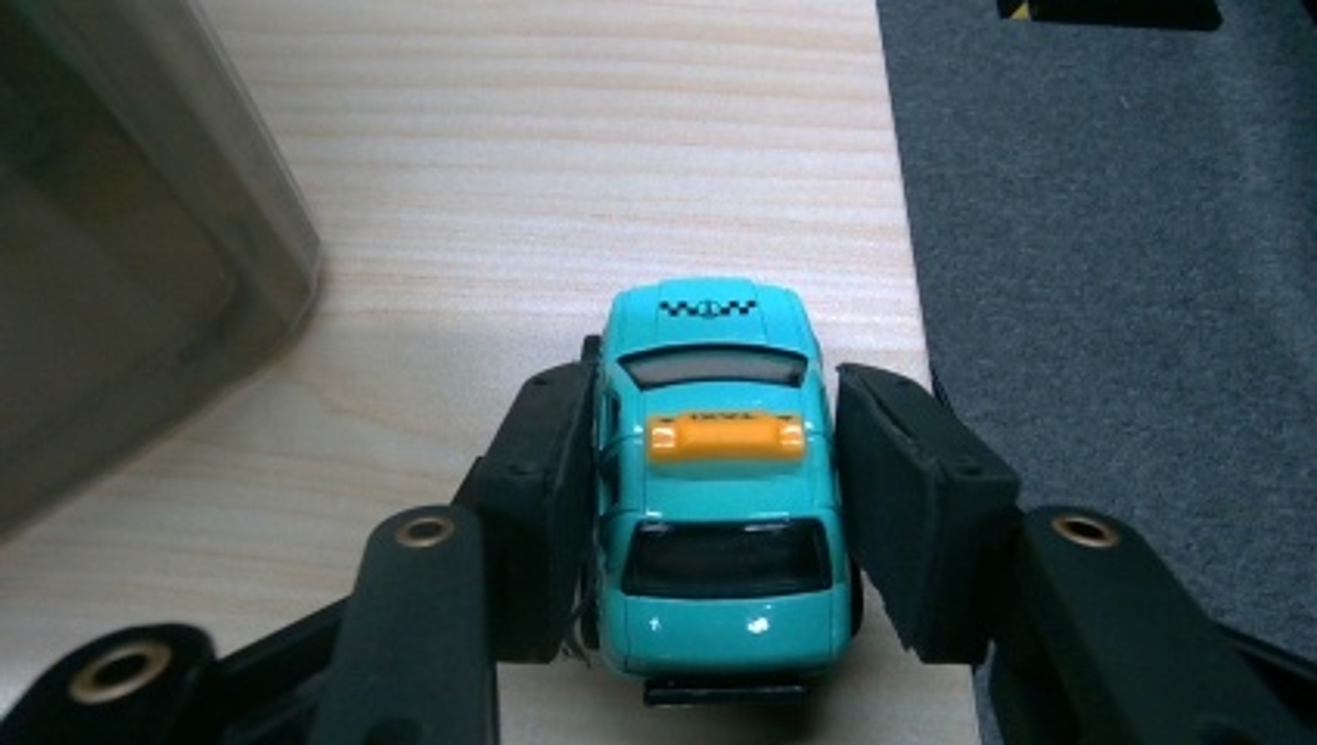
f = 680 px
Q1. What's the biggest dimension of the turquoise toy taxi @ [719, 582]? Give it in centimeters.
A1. I'd put the turquoise toy taxi @ [719, 582] at 5.6 cm.

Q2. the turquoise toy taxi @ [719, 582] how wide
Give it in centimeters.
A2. It's about 3.0 cm across.

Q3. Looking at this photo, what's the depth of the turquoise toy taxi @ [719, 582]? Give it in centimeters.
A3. The camera is 8.1 cm from the turquoise toy taxi @ [719, 582].

